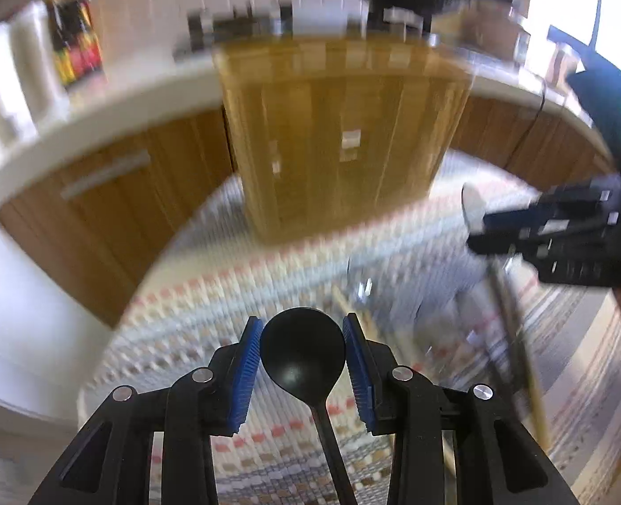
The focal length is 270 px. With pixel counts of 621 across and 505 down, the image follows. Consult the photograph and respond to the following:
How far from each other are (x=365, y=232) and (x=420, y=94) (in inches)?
5.50

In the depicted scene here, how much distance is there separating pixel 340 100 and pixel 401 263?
0.152 metres

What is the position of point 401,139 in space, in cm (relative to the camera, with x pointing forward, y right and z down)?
(18.7, 6.9, -8.6)

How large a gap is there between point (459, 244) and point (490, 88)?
1.322 ft

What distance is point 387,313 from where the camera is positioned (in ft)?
0.685

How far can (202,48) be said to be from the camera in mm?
311

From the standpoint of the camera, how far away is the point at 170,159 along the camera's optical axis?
296mm

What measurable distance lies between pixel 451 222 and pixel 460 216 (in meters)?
0.018

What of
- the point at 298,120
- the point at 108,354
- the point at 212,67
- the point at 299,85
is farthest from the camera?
the point at 212,67

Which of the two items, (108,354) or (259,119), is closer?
(259,119)

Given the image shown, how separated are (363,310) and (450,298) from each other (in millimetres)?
81

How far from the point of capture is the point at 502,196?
278mm

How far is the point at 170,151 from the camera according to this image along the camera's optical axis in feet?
0.941

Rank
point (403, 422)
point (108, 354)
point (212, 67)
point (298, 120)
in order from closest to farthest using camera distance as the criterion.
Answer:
1. point (403, 422)
2. point (298, 120)
3. point (108, 354)
4. point (212, 67)

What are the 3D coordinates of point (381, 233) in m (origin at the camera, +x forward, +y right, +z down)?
(0.254, 0.067, -0.018)

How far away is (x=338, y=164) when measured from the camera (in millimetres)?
190

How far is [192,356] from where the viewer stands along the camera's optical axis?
0.185m

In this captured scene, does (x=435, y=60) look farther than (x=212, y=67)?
No

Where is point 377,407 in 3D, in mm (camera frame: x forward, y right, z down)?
(68, 20, 45)

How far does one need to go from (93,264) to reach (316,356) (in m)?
0.447

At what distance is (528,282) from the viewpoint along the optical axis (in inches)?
8.50

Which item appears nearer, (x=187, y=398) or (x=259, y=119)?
(x=187, y=398)

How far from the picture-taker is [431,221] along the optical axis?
266 millimetres
